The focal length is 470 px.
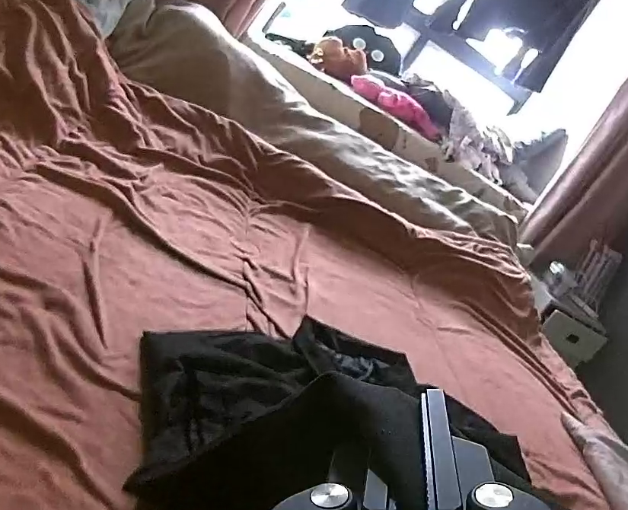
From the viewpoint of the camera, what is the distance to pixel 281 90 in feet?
4.384

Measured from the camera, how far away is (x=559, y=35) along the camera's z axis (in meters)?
1.915

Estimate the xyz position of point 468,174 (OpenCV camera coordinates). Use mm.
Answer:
(685, -368, 2009)

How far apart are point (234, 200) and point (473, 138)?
4.867ft

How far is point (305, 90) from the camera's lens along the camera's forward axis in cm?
179.9

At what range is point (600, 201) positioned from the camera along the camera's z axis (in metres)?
1.887

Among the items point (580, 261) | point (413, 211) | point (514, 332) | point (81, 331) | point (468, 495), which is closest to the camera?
point (468, 495)

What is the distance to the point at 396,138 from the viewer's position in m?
1.919

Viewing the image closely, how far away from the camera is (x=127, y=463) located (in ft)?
1.152

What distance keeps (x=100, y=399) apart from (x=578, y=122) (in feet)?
8.055

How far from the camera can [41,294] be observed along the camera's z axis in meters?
0.448

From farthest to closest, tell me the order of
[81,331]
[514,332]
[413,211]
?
1. [413,211]
2. [514,332]
3. [81,331]

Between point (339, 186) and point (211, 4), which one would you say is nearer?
point (339, 186)

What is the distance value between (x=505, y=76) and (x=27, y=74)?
2.243 metres

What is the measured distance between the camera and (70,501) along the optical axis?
0.943ft

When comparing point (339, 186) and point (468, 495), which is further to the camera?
point (339, 186)

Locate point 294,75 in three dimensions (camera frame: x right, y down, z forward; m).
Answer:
(-0.099, -0.708, 1.773)

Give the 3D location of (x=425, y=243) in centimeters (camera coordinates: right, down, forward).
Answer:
(27.7, -3.0, 114.1)

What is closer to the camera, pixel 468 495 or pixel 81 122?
pixel 468 495

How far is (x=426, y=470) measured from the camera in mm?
86

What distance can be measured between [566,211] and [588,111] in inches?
24.21

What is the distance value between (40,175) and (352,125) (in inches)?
56.15

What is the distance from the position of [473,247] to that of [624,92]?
126.1 centimetres
